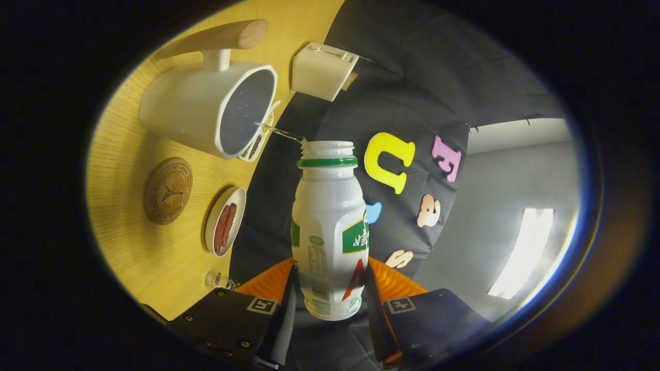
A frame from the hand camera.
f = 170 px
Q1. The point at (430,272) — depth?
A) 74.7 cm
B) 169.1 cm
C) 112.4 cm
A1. C

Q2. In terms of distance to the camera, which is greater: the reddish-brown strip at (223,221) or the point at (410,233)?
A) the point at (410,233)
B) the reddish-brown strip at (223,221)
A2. A

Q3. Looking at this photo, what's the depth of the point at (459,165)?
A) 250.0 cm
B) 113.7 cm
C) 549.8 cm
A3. B

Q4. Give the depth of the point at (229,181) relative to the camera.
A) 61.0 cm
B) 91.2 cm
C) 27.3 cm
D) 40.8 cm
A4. D

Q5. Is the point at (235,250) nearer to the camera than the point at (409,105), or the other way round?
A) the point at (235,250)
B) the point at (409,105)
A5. A

